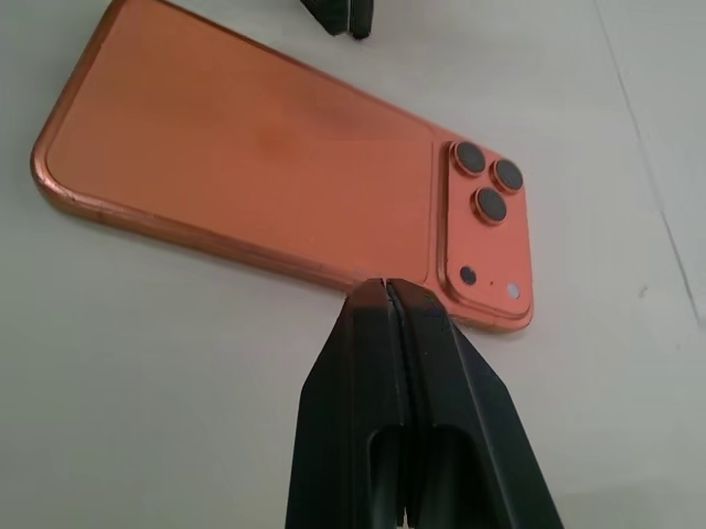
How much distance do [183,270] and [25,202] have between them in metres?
0.043

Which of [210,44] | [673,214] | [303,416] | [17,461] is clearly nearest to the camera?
[303,416]

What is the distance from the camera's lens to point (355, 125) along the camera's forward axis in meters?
0.159

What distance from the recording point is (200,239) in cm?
12.2

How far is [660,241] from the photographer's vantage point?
0.797 ft

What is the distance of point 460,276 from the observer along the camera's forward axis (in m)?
0.153

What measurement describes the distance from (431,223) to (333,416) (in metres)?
0.110

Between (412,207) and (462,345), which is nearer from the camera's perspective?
(462,345)

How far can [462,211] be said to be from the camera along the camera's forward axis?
0.164m

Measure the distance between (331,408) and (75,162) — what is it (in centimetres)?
9.8

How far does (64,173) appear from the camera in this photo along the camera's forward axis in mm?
111

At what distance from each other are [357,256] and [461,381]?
8.1 centimetres

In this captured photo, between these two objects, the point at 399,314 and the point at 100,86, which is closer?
the point at 399,314

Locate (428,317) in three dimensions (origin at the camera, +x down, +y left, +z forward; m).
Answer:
(0.009, -0.014, 0.074)

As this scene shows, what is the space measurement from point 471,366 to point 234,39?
137 millimetres

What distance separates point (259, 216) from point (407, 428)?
88mm

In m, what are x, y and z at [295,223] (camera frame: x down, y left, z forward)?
(-0.013, 0.016, 0.134)

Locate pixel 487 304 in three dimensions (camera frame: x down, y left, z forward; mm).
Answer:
(14, -50, 156)

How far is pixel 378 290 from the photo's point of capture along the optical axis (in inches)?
3.41

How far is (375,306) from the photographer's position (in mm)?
77

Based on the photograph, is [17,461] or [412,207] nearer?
[17,461]

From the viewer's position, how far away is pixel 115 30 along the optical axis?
0.130 meters

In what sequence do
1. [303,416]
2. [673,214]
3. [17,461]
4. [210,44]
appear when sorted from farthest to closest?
[673,214], [210,44], [17,461], [303,416]
